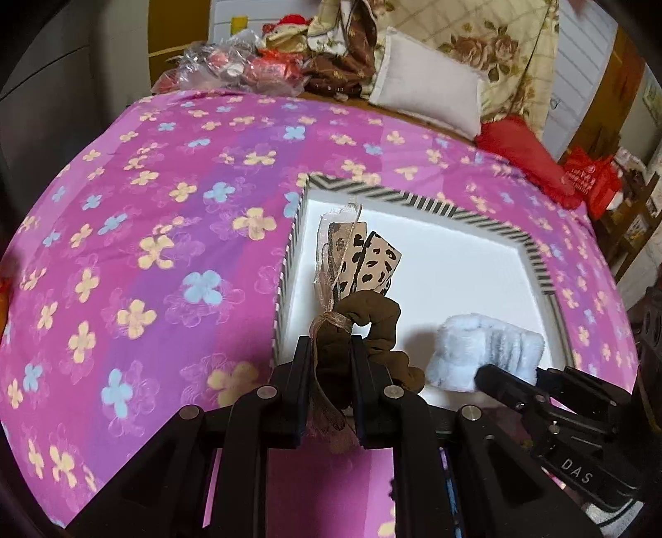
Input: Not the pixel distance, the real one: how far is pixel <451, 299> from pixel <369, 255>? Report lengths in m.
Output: 0.143
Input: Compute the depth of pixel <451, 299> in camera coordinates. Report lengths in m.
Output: 0.242
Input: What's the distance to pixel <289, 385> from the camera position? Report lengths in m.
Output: 0.082
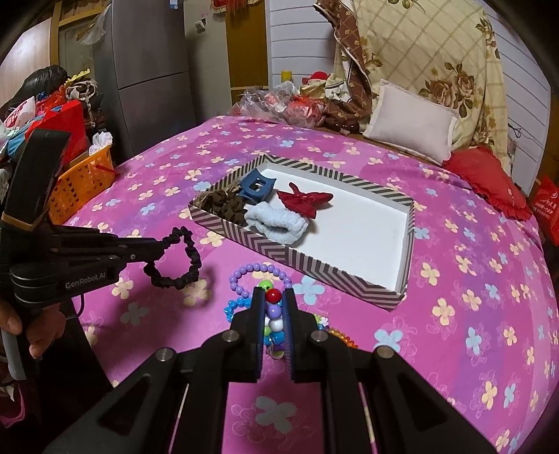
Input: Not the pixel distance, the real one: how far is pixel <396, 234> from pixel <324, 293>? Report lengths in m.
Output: 0.172
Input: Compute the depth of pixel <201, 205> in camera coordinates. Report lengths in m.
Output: 0.321
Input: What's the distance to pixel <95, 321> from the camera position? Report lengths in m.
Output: 0.207
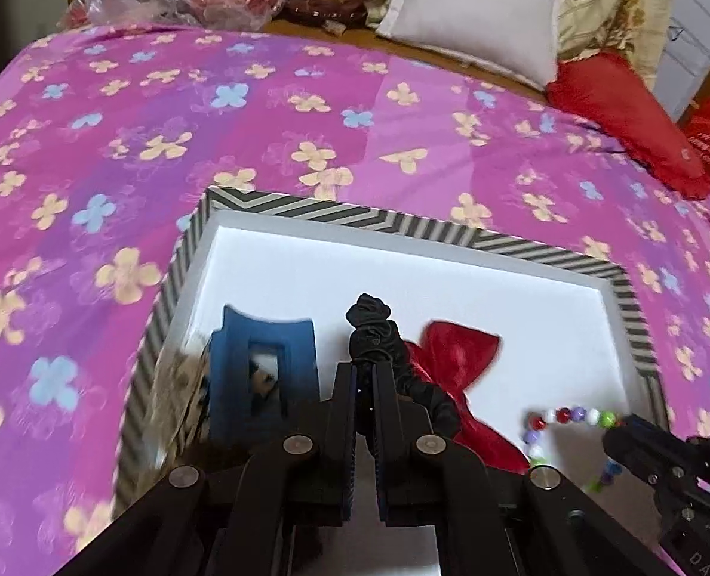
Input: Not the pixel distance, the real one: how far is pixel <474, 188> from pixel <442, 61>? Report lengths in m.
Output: 0.459
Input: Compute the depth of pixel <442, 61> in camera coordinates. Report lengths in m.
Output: 0.602
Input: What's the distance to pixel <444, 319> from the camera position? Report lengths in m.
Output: 0.213
